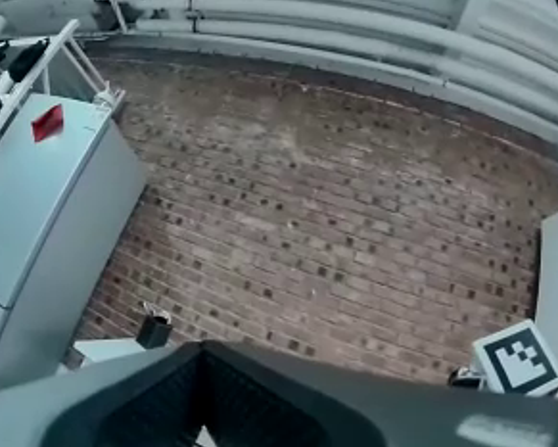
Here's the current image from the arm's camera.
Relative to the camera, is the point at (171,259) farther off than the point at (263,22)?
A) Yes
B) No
B) No
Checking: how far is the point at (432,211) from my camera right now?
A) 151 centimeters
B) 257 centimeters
A) 151 centimeters
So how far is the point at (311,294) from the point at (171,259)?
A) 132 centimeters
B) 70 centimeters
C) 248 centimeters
B) 70 centimeters
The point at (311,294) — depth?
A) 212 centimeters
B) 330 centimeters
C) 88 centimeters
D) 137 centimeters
D) 137 centimeters
